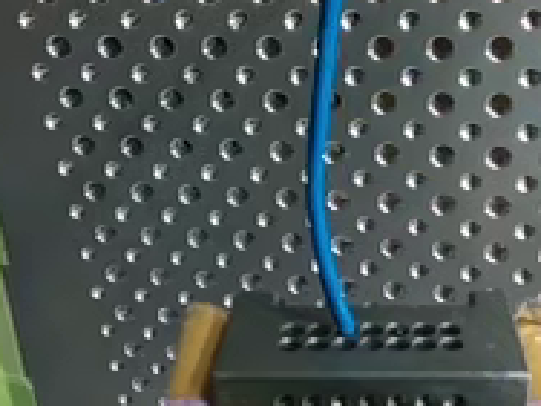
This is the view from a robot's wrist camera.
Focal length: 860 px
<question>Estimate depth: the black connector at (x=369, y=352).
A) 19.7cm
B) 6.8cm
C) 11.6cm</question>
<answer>C</answer>
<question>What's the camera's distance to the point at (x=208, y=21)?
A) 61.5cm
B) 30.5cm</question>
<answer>B</answer>
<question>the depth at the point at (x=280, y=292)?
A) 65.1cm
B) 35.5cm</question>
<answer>B</answer>
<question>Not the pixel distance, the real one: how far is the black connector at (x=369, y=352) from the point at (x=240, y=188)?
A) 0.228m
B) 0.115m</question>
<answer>A</answer>
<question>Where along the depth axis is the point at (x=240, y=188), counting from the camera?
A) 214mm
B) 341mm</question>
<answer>B</answer>
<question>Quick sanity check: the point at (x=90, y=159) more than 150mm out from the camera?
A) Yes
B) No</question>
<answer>A</answer>
